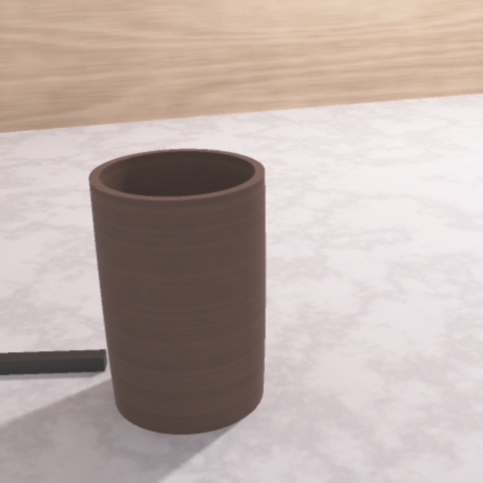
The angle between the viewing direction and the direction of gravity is 68 deg.
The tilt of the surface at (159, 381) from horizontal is 88 deg.
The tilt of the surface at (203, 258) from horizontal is 90 deg.
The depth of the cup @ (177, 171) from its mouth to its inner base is 3.9 inches.
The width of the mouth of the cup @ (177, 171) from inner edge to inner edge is 2.4 inches.
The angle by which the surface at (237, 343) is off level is 89 deg.
